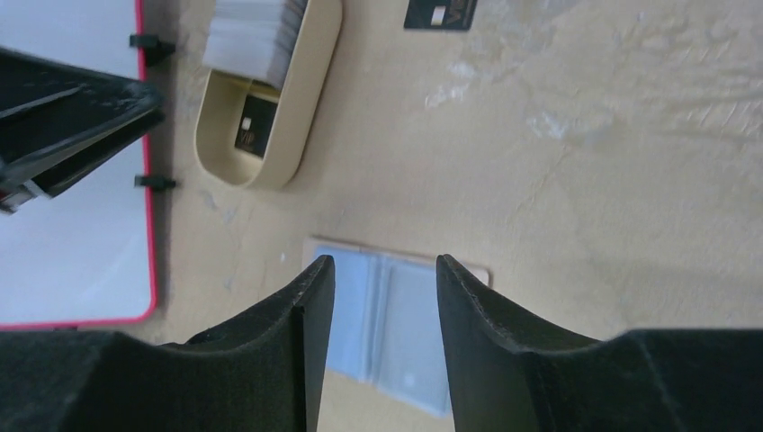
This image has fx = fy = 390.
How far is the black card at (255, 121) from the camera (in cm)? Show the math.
Real size: about 5.0 cm
Endpoints: (248, 151), (262, 99)
Size in pixels = sqrt((262 - 248)^2 + (151 - 99)^2) = 54 px
Depth = focal length * real size / size in pixels = 390 * 5.0 / 54 = 36.1 cm
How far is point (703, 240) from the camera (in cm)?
19.5
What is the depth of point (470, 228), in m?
0.26
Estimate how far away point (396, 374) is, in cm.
27.4
